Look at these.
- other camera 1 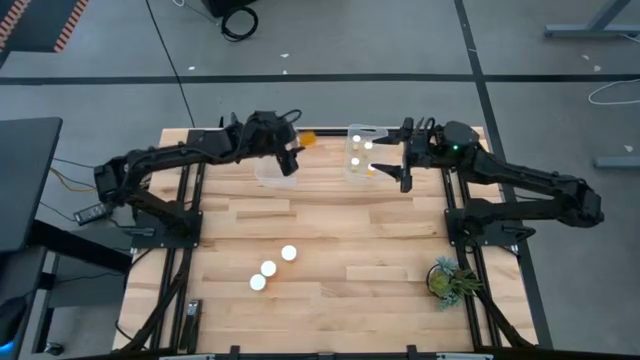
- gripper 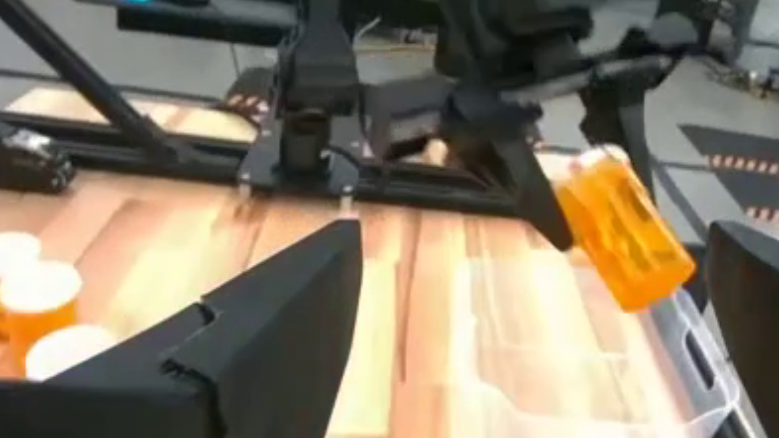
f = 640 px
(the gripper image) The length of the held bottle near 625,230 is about 72 millimetres.
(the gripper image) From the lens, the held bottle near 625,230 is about 289 millimetres away.
